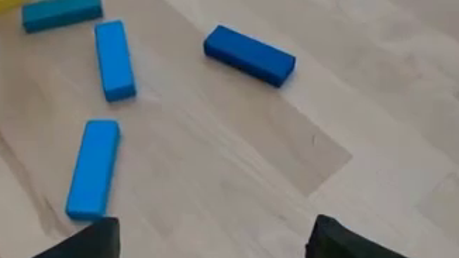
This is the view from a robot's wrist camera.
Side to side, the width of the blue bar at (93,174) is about three centimetres.
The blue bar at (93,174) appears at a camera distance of thirty-two centimetres.
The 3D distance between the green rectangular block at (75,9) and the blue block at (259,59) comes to eighteen centimetres.
